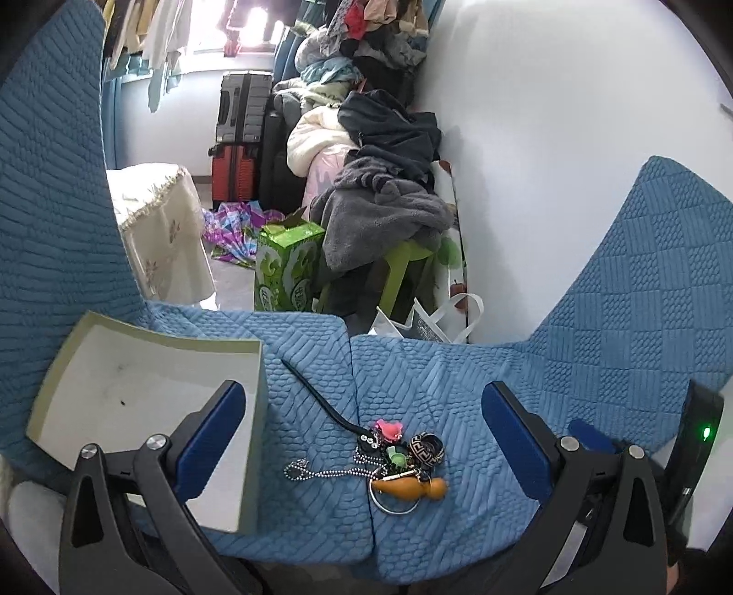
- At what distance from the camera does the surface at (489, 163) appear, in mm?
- 734 mm
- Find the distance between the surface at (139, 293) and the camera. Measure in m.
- 0.339 m
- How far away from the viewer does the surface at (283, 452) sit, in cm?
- 26.4 cm
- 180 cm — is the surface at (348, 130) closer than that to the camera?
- Yes
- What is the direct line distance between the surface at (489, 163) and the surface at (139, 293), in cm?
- 94.2 cm
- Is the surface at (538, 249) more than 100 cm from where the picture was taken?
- No
